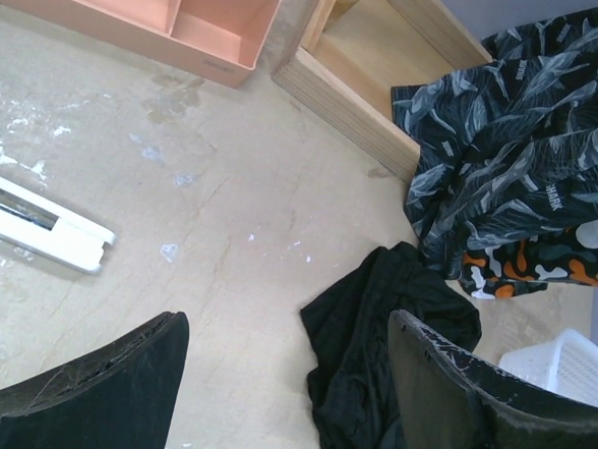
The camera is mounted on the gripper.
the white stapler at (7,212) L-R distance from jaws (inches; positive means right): -8.3
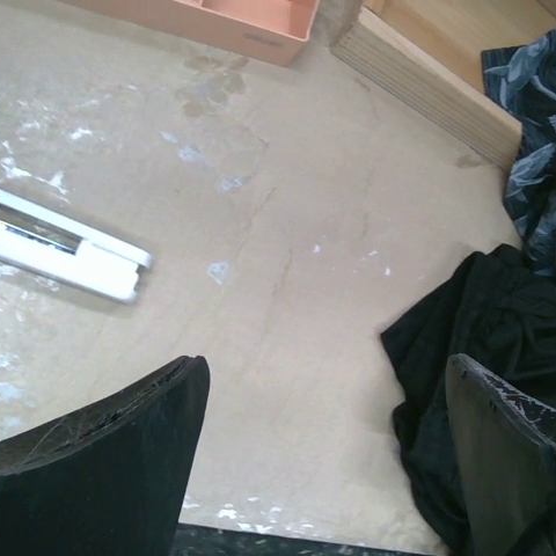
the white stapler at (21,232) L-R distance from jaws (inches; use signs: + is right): -7.5
